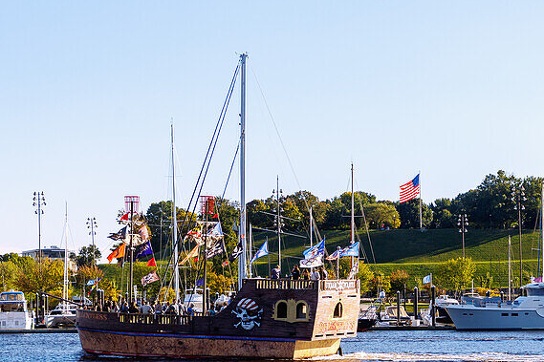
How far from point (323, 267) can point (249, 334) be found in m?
8.65

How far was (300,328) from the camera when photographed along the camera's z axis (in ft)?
219

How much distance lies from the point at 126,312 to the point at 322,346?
14.8 meters

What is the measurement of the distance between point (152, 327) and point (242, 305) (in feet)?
25.4

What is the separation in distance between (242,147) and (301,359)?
16.2 meters

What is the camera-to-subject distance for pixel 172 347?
70968 millimetres

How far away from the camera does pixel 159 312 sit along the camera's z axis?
246ft

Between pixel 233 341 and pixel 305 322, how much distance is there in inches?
207

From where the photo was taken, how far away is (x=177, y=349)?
70.9m

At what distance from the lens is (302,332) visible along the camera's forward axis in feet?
219

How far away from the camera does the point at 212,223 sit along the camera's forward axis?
76.6 m

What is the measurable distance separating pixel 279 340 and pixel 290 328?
1.09 m

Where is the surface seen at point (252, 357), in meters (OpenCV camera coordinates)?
(-1.29, 11.94, 68.41)

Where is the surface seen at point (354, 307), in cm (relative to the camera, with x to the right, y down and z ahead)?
(573, 882, 7100)

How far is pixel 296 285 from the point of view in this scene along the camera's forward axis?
218 feet

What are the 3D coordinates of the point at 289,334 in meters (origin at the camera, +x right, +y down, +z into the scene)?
(1.13, 10.15, 66.88)

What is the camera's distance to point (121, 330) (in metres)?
73.2

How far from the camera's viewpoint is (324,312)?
67.5 metres
